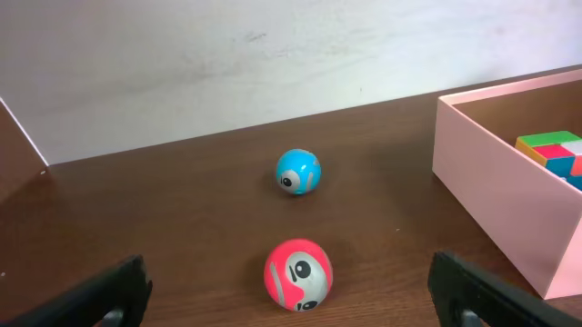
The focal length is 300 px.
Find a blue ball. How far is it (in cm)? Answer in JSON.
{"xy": [298, 171], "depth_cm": 36.7}
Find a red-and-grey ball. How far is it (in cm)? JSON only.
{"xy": [298, 274], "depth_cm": 22.7}
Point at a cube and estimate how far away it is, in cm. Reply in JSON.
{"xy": [555, 152], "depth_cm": 29.6}
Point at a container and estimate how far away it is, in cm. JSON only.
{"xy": [500, 209], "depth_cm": 26.0}
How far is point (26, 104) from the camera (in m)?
0.587
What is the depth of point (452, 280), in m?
0.082
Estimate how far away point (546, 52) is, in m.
0.578
